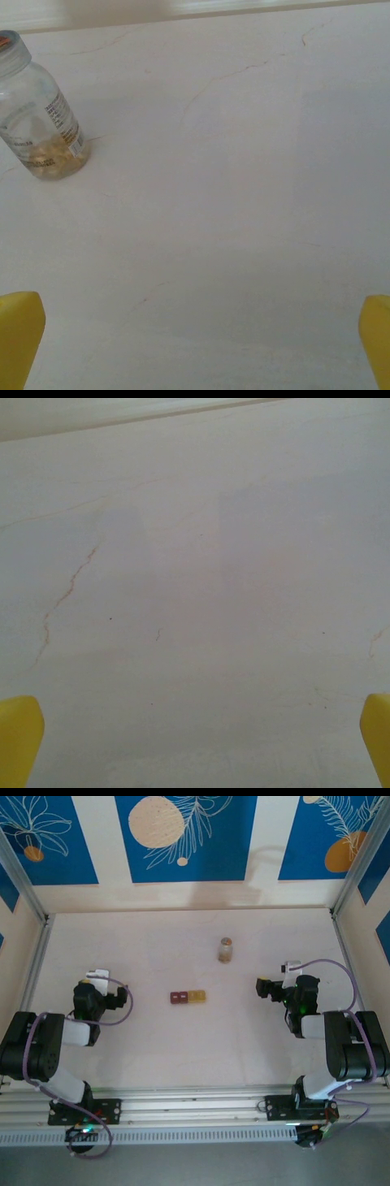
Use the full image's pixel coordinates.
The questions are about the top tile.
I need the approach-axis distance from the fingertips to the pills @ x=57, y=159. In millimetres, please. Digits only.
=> 149
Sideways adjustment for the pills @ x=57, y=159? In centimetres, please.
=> left: 10.5
